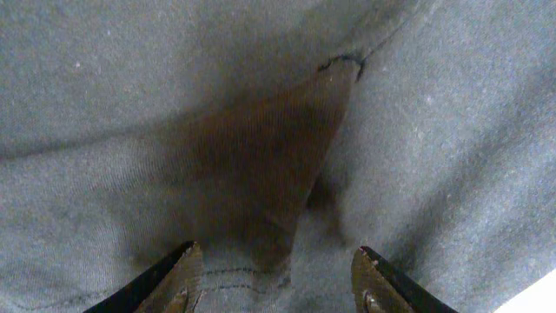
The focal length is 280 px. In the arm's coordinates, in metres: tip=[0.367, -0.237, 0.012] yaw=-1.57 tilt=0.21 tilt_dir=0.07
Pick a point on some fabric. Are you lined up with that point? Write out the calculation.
Fabric: pixel (137, 78)
Where the gripper would land: (277, 241)
Error right in the picture ≈ -0.048 m
Error up in the picture ≈ 0.057 m
Picture right, in the arm's axes = (cos(yaw), sin(yaw)) = (cos(-1.57), sin(-1.57)) = (0.001, -1.000)
Picture up, in the arm's axes = (-sin(yaw), cos(yaw)) = (1.000, 0.001)
Move = error right × picture right + error up × picture up = -0.048 × (0.001, -1.000) + 0.057 × (1.000, 0.001) = (0.057, 0.048) m
New position = tip + move = (0.367, -0.237) + (0.057, 0.048) = (0.424, -0.189) m
Distance to move = √(0.057² + 0.048²) = 0.075 m
Lined up (within 0.02 m)? 0.075 ≥ 0.02, so no
